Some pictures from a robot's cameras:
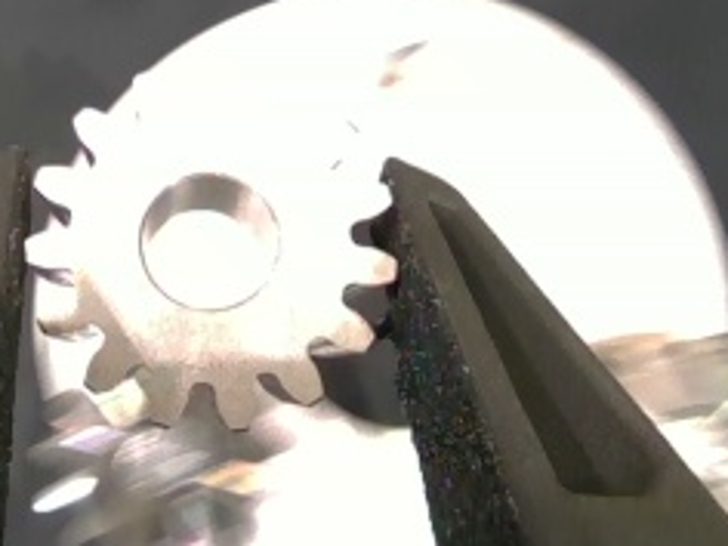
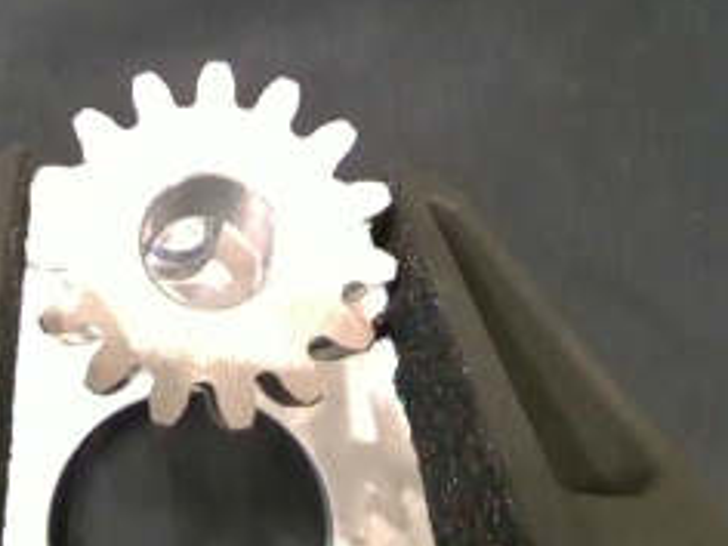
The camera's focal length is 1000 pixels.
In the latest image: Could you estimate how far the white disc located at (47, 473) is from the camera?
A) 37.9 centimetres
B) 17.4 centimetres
B) 17.4 centimetres
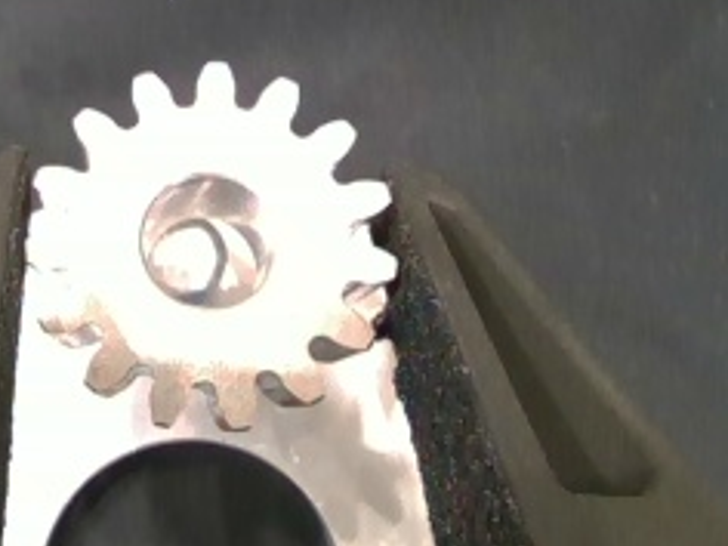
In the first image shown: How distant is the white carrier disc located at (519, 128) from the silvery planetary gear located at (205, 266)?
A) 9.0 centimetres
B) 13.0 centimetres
B) 13.0 centimetres
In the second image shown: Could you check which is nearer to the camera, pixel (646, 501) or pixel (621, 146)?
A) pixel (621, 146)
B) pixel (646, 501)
B) pixel (646, 501)
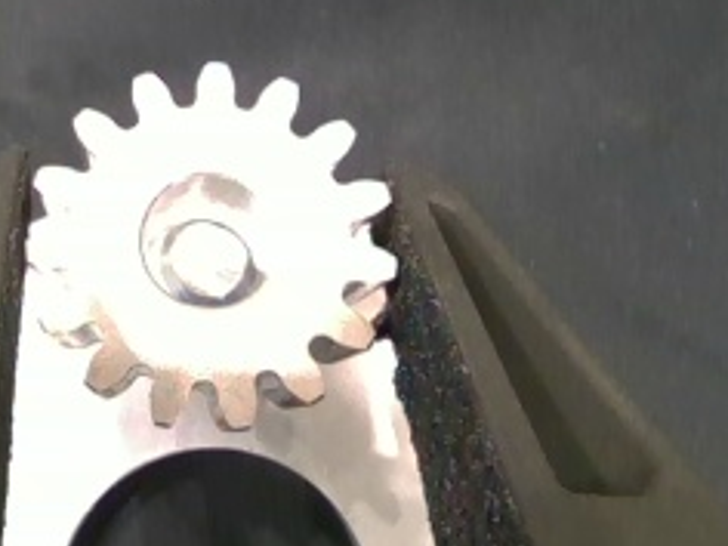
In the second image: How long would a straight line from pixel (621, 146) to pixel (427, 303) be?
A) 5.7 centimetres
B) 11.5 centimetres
B) 11.5 centimetres
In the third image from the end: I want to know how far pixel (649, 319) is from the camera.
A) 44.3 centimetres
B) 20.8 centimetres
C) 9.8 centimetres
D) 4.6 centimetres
B) 20.8 centimetres
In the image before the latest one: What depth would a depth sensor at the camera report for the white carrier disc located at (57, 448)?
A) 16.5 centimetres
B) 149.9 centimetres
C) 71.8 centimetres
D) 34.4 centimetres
A) 16.5 centimetres
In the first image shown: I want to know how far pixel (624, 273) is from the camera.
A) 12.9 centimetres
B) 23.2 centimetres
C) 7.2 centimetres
B) 23.2 centimetres
